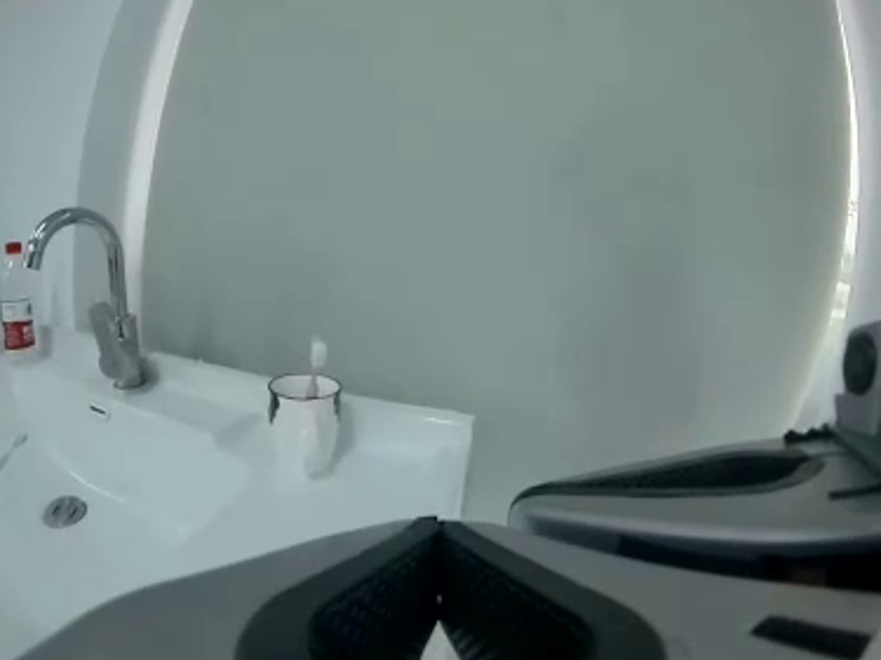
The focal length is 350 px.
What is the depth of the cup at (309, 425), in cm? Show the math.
Physical size ~ 6.9 cm
Endpoints: (271, 425), (339, 425)
Apparent size = 339 - 271 = 68 px
Distance = focal length * physical size / apparent size = 350 * 6.9 / 68 = 35.5 cm
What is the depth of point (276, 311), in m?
0.637
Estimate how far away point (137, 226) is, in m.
0.619
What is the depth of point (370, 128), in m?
0.563
